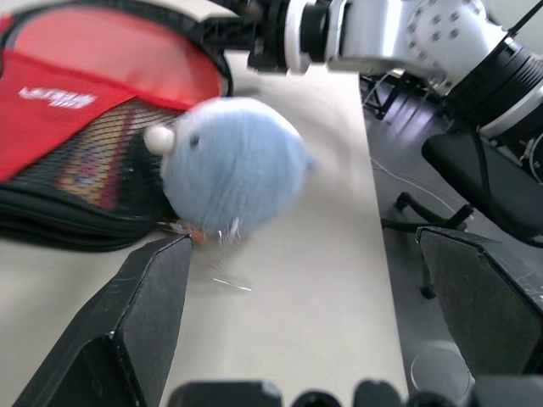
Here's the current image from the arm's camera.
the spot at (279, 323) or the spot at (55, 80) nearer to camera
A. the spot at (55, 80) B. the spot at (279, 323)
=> B
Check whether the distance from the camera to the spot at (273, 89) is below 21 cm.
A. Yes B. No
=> B
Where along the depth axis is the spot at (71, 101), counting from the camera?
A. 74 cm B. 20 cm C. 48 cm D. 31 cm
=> B
